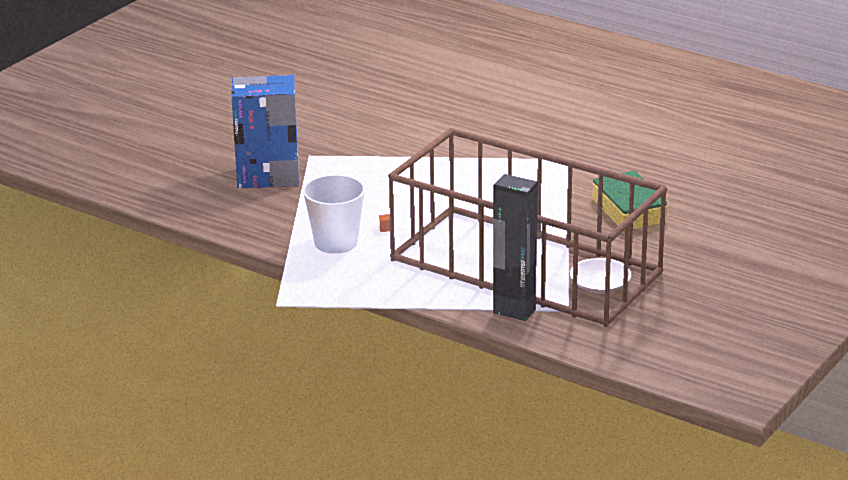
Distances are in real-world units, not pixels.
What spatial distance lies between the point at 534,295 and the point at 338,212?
31.9cm

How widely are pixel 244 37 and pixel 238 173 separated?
21.95 inches

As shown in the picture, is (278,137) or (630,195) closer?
(630,195)

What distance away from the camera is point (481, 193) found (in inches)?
126.89

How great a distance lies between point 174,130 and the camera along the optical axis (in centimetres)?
352.6

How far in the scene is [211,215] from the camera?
3.280 m

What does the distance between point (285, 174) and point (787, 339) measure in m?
0.834

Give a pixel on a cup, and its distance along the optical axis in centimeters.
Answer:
[334,211], 312.4 centimeters

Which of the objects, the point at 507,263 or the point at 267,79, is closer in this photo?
the point at 507,263

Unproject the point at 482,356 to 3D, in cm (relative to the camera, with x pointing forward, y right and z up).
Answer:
(423.3, 11.3, -22.5)

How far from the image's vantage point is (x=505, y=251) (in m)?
2.965

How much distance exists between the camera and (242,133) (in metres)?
3.305

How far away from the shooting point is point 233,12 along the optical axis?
12.889ft

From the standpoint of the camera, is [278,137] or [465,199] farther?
[278,137]

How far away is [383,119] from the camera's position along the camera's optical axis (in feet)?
11.648

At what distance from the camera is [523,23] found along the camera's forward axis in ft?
12.697

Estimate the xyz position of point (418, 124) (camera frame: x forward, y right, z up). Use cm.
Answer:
(353.3, -0.9, 18.6)

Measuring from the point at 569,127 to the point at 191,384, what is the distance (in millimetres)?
1039
